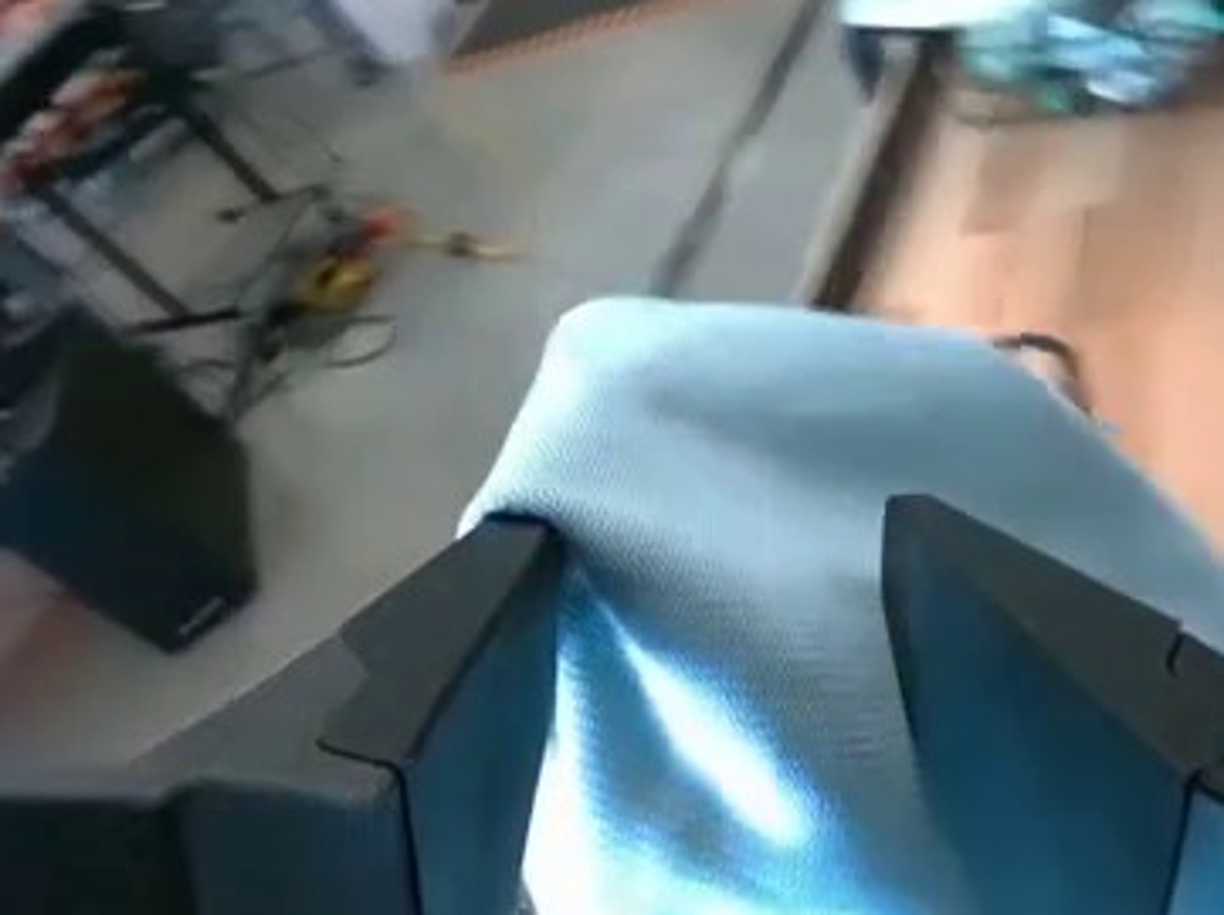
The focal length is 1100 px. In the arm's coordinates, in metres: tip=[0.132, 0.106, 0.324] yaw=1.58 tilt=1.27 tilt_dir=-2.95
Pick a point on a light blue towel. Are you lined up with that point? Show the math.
Light blue towel: pixel (706, 547)
Going straight down, the gripper lands at: (724, 541)
Error right in the image ≈ 0.000 m
Error up in the image ≈ -0.004 m
Image right, in the arm's axes = (cos(yaw), sin(yaw)) = (cos(1.58), sin(1.58)) = (-0.009, 1.000)
Image up, in the arm's axes = (-sin(yaw), cos(yaw)) = (-1.000, -0.009)
Move = error right × image right + error up × image up = 0.000 × (-0.009, 1.000) + (-0.004) × (-1.000, -0.009) = (0.004, 0.000) m
New position = tip + move = (0.132, 0.106) + (0.004, 0.000) = (0.136, 0.106) m
Distance to move = √(0.004² + 0.000²) = 0.004 m
Lined up (within 0.02 m)? 0.004 < 0.02, so yes
